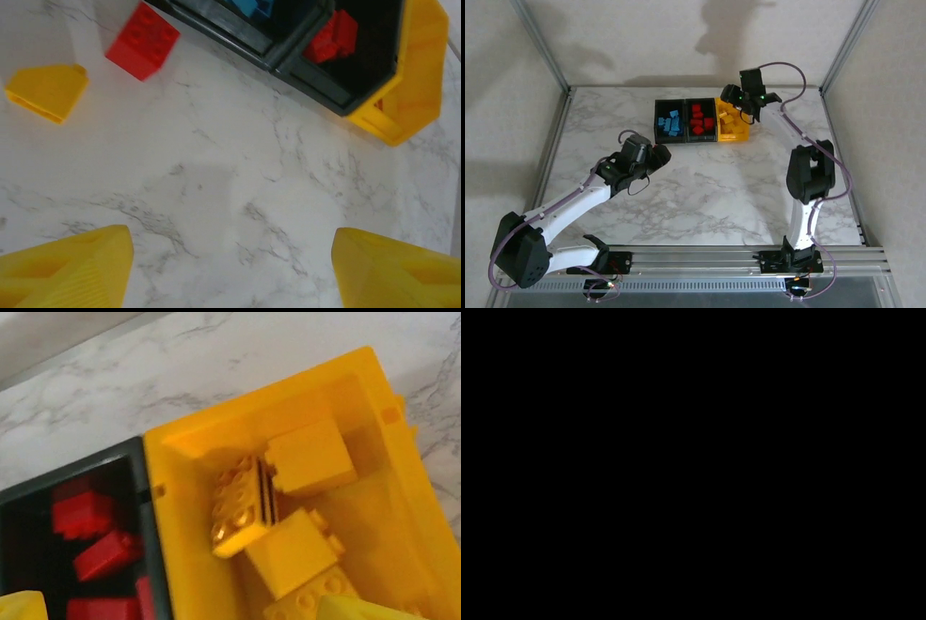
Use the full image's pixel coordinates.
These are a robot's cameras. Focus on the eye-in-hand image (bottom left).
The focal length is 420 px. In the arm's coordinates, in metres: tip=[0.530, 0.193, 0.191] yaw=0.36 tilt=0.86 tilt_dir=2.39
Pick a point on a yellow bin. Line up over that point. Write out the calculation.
Yellow bin: pixel (404, 462)
Spot straight below the gripper: (321, 602)
Error right in the image ≈ 0.051 m
Error up in the image ≈ 0.054 m
Image right, in the arm's axes = (cos(yaw), sin(yaw)) = (cos(0.36), sin(0.36)) = (0.936, 0.352)
Image up, in the arm's axes = (-sin(yaw), cos(yaw)) = (-0.352, 0.936)
Move = error right * image right + error up * image up = 0.051 * (0.936, 0.352) + 0.054 * (-0.352, 0.936) = (0.029, 0.068) m
Target = tip + move = (0.530, 0.193) + (0.029, 0.068) = (0.559, 0.261) m
Distance to move = sqrt(0.029^2 + 0.068^2) = 0.074 m
Already lined up (within 0.02 m)? 0.074 >= 0.02, so no
